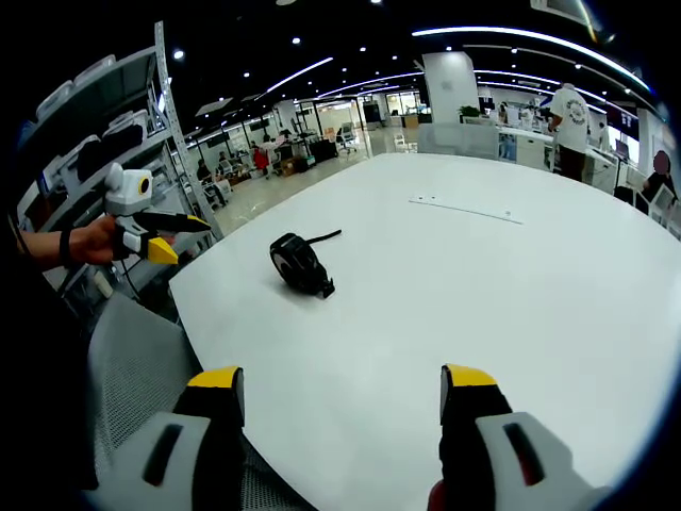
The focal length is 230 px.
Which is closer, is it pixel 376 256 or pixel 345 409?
pixel 345 409

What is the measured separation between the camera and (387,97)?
4841 mm

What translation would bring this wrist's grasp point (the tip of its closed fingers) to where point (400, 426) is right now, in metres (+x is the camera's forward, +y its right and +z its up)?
(0.046, 0.050, -0.096)

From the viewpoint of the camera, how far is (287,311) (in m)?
0.332

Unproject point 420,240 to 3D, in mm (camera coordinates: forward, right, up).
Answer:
(406, 142, 42)

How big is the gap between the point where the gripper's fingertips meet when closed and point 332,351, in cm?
14.4

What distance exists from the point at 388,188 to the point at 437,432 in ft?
2.056

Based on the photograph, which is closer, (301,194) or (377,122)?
(301,194)

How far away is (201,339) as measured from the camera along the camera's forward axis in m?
0.314

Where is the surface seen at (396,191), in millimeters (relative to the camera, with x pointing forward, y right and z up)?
(625, 150, 209)

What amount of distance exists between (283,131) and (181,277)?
5.695 meters

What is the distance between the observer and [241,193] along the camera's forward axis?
4.393m

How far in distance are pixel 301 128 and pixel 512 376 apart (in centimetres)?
631.8

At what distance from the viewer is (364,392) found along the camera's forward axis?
210mm

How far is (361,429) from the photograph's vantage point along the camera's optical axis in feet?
0.580

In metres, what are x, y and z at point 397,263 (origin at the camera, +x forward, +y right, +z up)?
(0.368, 0.087, -0.002)

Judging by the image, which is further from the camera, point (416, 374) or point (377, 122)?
point (377, 122)

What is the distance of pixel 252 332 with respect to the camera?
30.9 centimetres

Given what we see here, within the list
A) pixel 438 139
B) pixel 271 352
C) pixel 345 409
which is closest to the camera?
pixel 345 409

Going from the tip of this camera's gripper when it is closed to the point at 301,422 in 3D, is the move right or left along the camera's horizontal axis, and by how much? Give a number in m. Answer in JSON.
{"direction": "left", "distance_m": 0.050}

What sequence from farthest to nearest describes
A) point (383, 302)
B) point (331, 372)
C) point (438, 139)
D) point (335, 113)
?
point (335, 113), point (438, 139), point (383, 302), point (331, 372)

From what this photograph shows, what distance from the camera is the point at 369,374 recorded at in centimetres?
22.7

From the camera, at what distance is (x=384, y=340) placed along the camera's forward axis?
25.8 centimetres

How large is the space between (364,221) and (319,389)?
1.226 feet

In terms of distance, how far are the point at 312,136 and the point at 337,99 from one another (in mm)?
1507

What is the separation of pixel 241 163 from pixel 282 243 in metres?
6.113

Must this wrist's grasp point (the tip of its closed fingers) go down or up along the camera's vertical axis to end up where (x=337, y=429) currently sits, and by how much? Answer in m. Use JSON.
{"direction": "down", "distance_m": 0.105}
